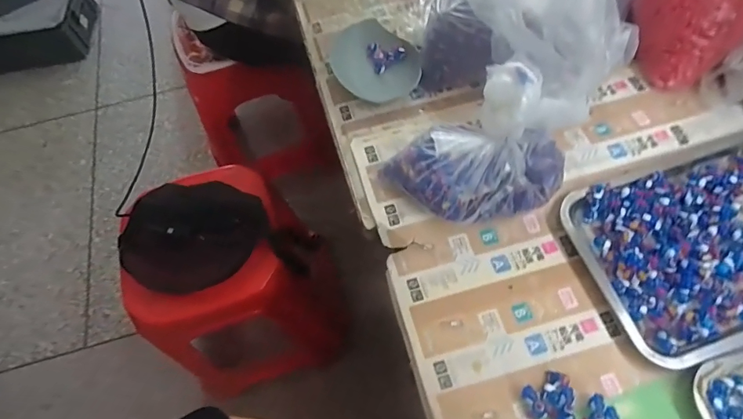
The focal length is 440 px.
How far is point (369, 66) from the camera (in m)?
0.629
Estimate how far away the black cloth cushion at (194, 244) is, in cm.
79.7
